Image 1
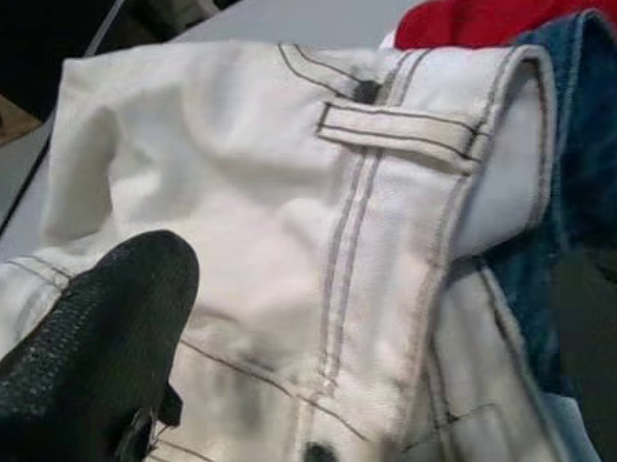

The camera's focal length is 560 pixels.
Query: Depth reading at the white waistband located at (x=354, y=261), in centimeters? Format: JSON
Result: {"estimate_cm": 14}
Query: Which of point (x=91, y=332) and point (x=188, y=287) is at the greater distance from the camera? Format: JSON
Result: {"estimate": "point (x=188, y=287)"}
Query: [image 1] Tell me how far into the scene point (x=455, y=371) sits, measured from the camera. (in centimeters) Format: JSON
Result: {"estimate_cm": 13}
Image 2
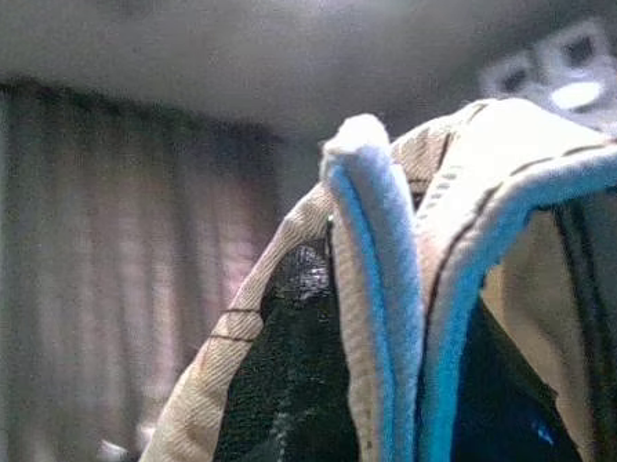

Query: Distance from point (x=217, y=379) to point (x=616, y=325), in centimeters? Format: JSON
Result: {"estimate_cm": 7}
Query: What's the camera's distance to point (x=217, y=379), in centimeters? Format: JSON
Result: {"estimate_cm": 10}
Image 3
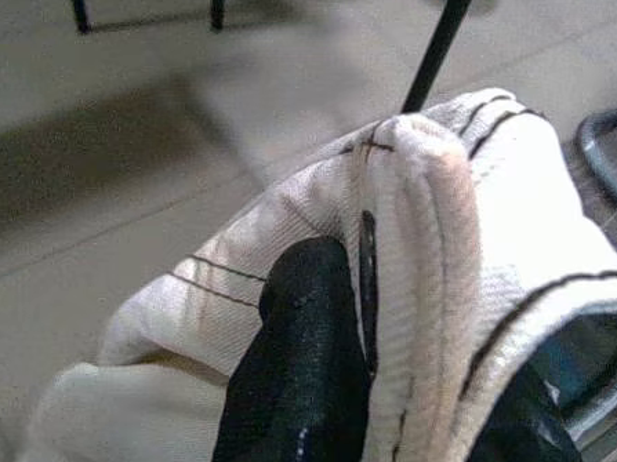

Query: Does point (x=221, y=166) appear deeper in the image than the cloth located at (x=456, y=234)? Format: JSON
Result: {"estimate": true}
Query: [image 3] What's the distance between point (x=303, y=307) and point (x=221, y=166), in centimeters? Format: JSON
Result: {"estimate_cm": 96}
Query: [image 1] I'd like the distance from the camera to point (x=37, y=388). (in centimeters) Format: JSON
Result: {"estimate_cm": 6}
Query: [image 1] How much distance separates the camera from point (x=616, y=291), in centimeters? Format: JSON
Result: {"estimate_cm": 8}
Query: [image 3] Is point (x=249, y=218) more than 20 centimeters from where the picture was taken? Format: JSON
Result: {"estimate": false}
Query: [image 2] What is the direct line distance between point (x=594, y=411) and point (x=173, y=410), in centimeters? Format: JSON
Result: {"estimate_cm": 7}
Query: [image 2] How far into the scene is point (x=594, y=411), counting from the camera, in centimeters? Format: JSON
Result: {"estimate_cm": 8}
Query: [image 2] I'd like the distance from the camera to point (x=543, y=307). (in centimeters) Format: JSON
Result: {"estimate_cm": 9}
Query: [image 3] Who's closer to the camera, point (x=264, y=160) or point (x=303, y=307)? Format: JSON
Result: {"estimate": "point (x=303, y=307)"}
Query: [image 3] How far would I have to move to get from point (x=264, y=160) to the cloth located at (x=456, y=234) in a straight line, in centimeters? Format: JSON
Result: {"estimate_cm": 98}
